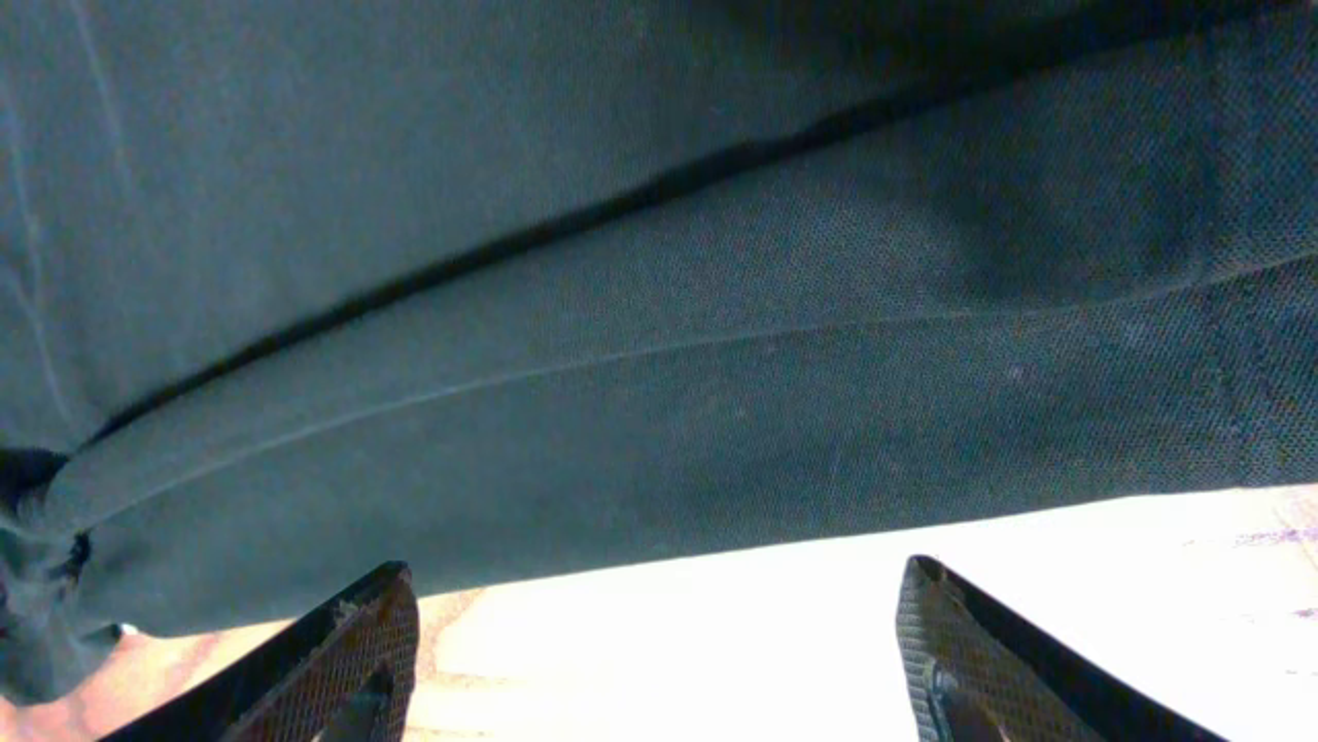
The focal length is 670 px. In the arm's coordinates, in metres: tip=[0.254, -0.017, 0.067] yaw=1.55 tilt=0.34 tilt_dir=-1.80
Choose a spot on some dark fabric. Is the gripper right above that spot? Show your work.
Dark fabric: at (519, 289)
Going straight down, the gripper lands at: (761, 403)
Error right in the image ≈ -0.058 m
Error up in the image ≈ 0.027 m
Image right, in the arm's axes = (cos(yaw), sin(yaw)) = (cos(1.55), sin(1.55)) = (0.021, 1.000)
Image up, in the arm's axes = (-sin(yaw), cos(yaw)) = (-1.000, 0.021)
Move = error right * image right + error up * image up = -0.058 * (0.021, 1.000) + 0.027 * (-1.000, 0.021) = (-0.028, -0.057) m
Goal = tip + move = (0.254, -0.017) + (-0.028, -0.057) = (0.226, -0.074) m
Distance to move = sqrt((-0.028)^2 + (-0.057)^2) = 0.064 m
Lined up (within 0.02 m)? 0.064 >= 0.02, so no
